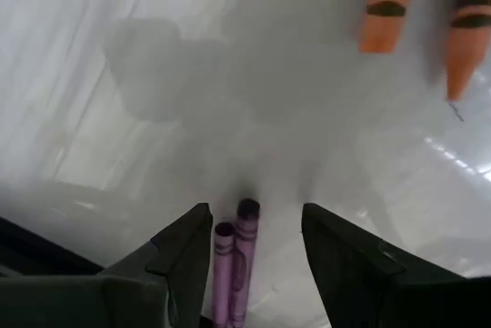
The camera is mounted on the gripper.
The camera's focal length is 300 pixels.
Question: If I'm the end effector, what's the offset to the orange wax crayon near 464,50 from my fingertips?
Answer: Right: 4.5 centimeters / up: 5.7 centimeters / back: 2.3 centimeters

Question: If I'm the end effector, what's the offset to the purple crayon near 247,210 from my fingertips?
Answer: Left: 0.4 centimeters / up: 0.5 centimeters / back: 0.5 centimeters

